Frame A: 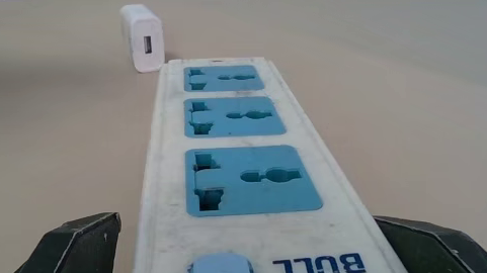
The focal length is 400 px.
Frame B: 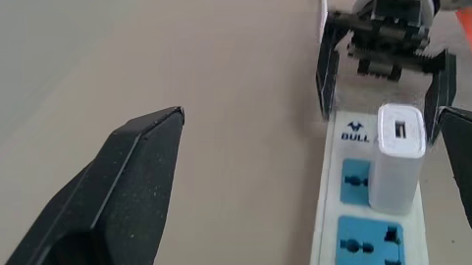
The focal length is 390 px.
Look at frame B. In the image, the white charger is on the right.
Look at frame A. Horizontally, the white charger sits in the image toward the left.
